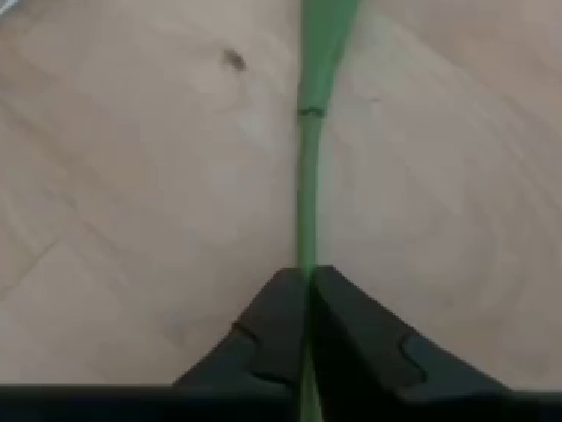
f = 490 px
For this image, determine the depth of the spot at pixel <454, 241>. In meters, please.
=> 0.112 m
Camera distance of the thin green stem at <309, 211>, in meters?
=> 0.109 m
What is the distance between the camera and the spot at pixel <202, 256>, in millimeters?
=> 107 mm
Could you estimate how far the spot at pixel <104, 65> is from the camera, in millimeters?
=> 111 mm
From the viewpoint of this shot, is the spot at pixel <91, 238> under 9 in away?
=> yep
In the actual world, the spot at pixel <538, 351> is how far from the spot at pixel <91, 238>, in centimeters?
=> 10.2 cm
